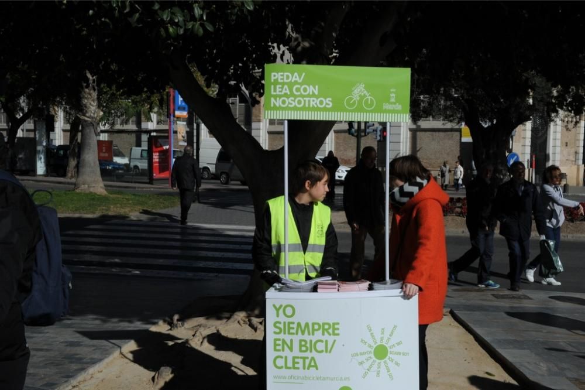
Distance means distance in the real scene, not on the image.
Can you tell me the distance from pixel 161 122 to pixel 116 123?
3479 millimetres

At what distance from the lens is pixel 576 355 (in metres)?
6.35

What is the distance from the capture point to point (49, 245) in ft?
10.00

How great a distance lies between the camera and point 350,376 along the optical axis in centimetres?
429

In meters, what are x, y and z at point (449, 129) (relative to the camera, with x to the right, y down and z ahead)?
(9.63, -4.03, 45.34)

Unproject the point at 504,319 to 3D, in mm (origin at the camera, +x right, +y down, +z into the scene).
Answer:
(2252, 1320, 7855)

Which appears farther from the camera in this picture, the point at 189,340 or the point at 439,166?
the point at 439,166

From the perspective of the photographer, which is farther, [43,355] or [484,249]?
[484,249]

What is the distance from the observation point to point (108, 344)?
6.58m

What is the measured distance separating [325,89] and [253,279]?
9.94ft

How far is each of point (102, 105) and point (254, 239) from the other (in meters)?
34.9

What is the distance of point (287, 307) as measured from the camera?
169 inches

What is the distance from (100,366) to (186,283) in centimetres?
427

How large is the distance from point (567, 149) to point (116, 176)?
26.9 m

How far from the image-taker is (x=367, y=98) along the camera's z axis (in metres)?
4.79

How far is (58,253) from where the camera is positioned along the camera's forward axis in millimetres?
3086

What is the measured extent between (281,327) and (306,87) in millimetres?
1598

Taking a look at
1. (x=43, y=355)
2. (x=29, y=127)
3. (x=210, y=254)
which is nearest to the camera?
(x=43, y=355)

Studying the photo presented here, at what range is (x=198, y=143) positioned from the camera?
108 ft

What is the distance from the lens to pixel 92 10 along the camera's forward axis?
22.8ft

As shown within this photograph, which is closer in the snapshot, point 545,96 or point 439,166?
point 545,96

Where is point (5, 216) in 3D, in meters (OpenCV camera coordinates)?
(-1.02, 0.08, 2.63)

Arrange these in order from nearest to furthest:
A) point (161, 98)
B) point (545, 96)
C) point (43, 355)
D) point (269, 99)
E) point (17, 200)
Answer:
point (17, 200)
point (269, 99)
point (43, 355)
point (161, 98)
point (545, 96)
